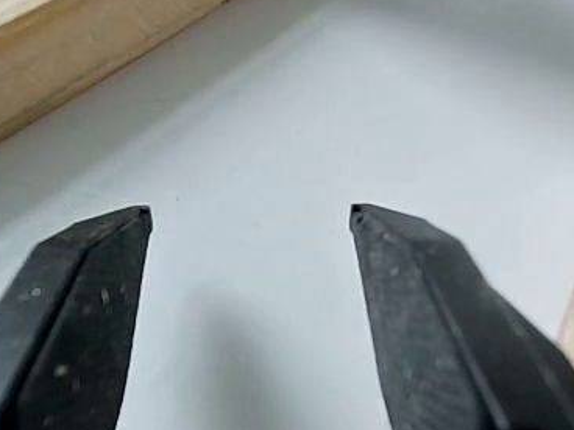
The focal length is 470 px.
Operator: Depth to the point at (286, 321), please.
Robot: 10.6 cm
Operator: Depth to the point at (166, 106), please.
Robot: 13.0 cm
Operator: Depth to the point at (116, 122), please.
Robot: 12.5 cm
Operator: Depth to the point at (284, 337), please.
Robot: 10.4 cm
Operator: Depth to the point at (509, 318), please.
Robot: 6.3 cm
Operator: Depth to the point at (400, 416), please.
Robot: 7.8 cm
